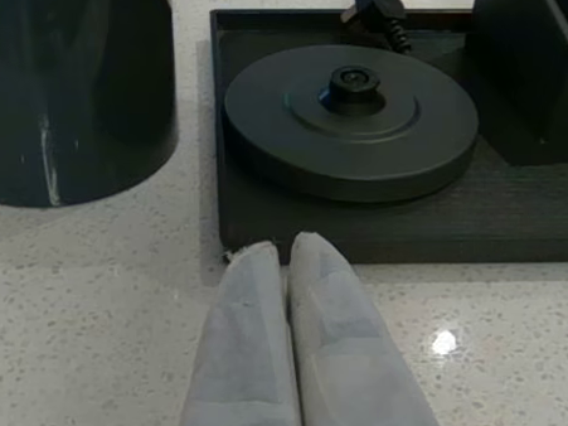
how much farther is the spot at pixel (284, 22) compared to the spot at pixel (40, 139)
A rough figure will do. Spell it out.
one hundred eighty-four millimetres
What's the depth of the spot at pixel (566, 299) in this frame? A rough figure will do. Spell it out.
three hundred ninety-nine millimetres
If I drew a straight line from the spot at pixel (82, 173) to the spot at pixel (566, 299), how long would it be? A rough figure will do. Spell it out.
two hundred forty-six millimetres
Quick one: the spot at pixel (82, 173) nearer the lens than the spot at pixel (479, 67)? Yes or no?
yes
